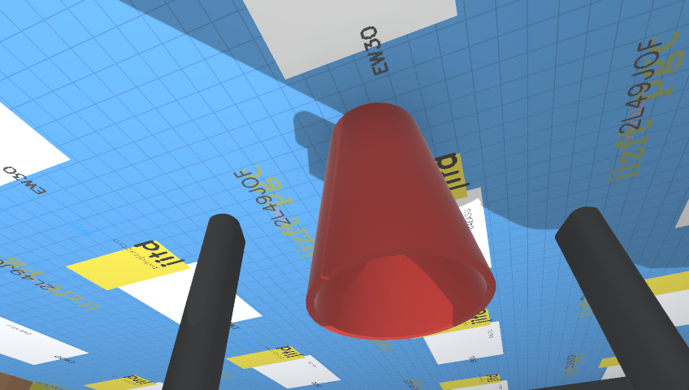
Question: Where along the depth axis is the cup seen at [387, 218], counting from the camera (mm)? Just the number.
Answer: 115

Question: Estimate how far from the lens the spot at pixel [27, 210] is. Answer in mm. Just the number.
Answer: 219

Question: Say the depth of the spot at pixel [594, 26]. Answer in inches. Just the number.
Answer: 6.0

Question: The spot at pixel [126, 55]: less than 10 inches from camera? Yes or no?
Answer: yes

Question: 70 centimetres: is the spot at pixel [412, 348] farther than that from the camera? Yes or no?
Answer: no

